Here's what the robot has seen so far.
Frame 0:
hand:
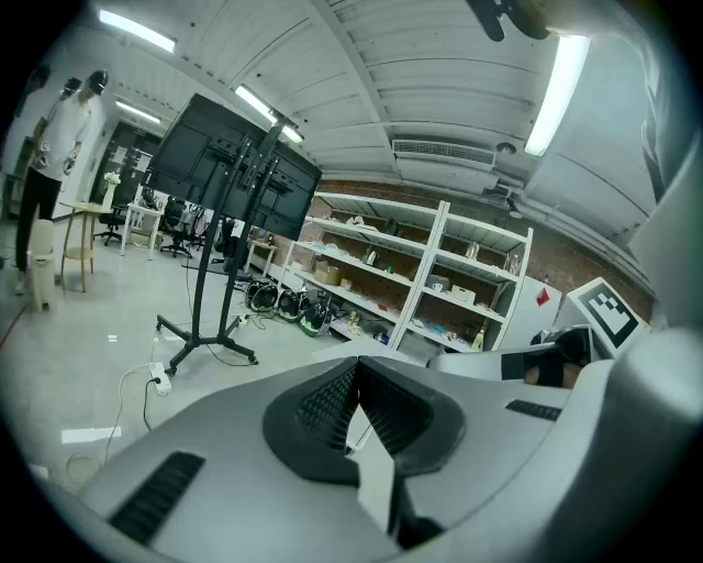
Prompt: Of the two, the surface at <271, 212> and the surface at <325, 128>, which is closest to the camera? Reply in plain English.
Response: Of the surface at <271, 212> and the surface at <325, 128>, the shallower in depth is the surface at <271, 212>.

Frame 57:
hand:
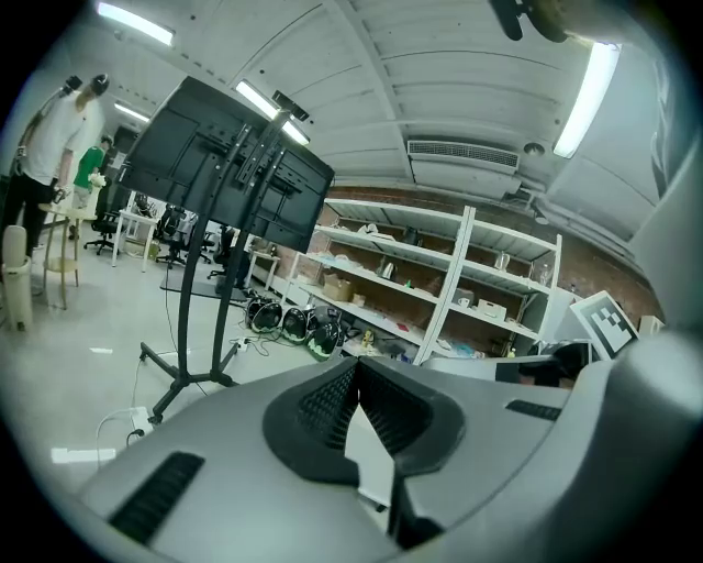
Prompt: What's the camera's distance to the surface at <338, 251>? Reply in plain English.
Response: The surface at <338, 251> has a depth from the camera of 2.79 m.

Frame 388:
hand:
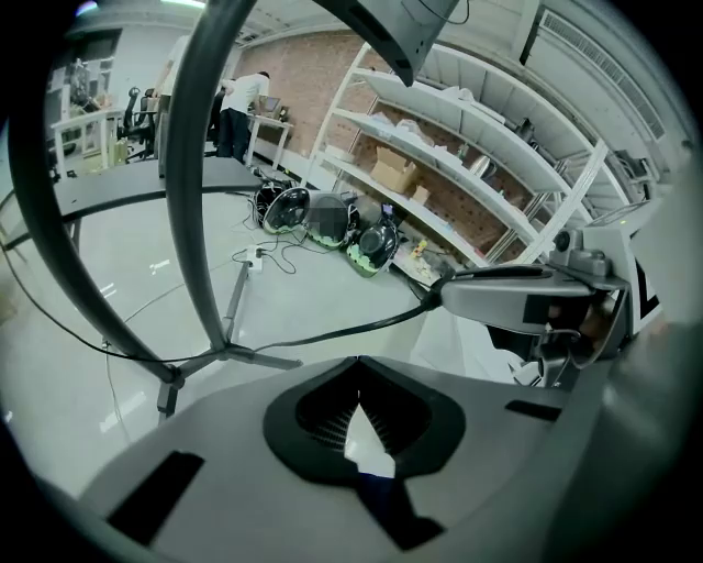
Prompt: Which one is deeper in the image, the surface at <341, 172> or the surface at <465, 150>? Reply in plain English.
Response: Of the surface at <465, 150> and the surface at <341, 172>, the one farther from the camera is the surface at <341, 172>.

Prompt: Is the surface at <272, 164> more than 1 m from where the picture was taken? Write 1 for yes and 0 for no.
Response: 1

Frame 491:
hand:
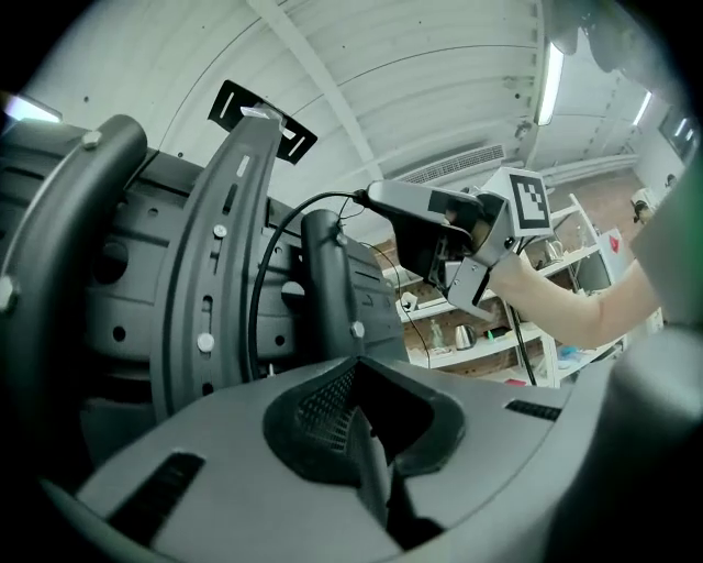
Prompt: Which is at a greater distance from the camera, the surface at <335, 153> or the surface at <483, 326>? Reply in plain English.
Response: Of the surface at <335, 153> and the surface at <483, 326>, the one sitting further away is the surface at <483, 326>.

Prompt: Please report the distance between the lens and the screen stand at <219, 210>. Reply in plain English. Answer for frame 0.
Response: The camera sees the screen stand at <219, 210> at a depth of 0.78 m.

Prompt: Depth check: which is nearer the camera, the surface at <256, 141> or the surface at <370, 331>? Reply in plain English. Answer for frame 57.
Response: Of the surface at <370, 331> and the surface at <256, 141>, the one nearer the lens is the surface at <256, 141>.

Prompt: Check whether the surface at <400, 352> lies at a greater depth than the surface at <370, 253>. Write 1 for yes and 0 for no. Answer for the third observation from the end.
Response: 0

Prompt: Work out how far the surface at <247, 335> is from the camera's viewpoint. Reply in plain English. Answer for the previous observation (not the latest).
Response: The surface at <247, 335> sits 0.62 m from the camera.

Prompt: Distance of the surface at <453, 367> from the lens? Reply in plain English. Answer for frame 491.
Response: The estimated depth of the surface at <453, 367> from the camera is 1.56 m.

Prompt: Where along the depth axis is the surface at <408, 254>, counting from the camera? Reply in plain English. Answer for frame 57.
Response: The surface at <408, 254> appears at a camera distance of 1.94 m.

